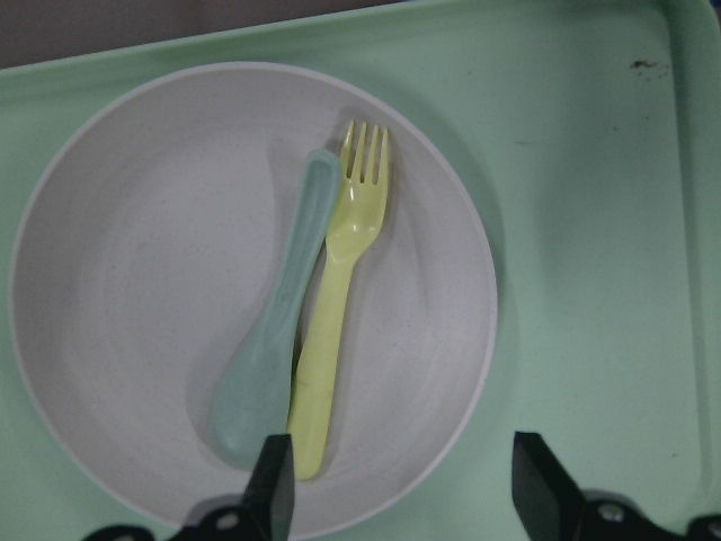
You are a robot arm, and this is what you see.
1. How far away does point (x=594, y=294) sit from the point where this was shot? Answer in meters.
0.240 meters
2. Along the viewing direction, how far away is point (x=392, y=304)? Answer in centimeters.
23.8 centimeters
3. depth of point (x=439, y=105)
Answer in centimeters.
22.8 centimeters
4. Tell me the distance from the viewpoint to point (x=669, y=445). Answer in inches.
9.9 inches
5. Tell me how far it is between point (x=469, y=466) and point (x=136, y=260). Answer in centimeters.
18.0 centimeters
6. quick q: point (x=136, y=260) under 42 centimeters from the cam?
Yes
